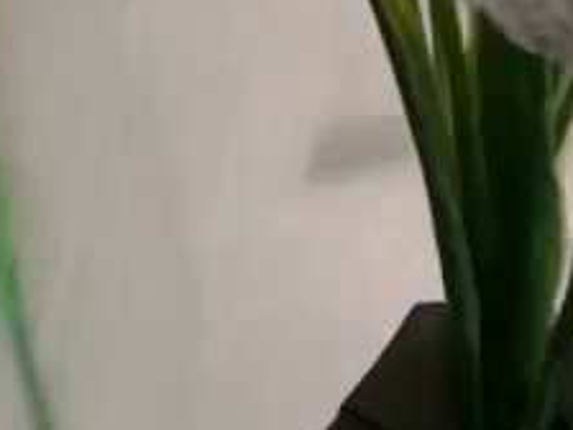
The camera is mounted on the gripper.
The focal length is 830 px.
In this picture, how far from the camera is the spot at pixel column 216, row 113?
31.2 cm, roughly.
Depth to the spot at pixel column 269, row 206, please.
About 29.6 cm from the camera.
What is the distance between the camera and the spot at pixel column 164, row 346?
It's 27.3 cm away.
What is the distance between the camera and the spot at pixel column 264, row 65?
Close to 32.1 cm.
What is the direct line distance between the spot at pixel column 254, row 380 and the spot at pixel column 269, row 206?
Roughly 6.2 cm in a straight line.
I need to know: is the spot at pixel column 400, row 428 nearer the camera than the spot at pixel column 254, row 380 is?
Yes.
Depth reading at the spot at pixel column 14, row 60?
Looks like 32.1 cm.
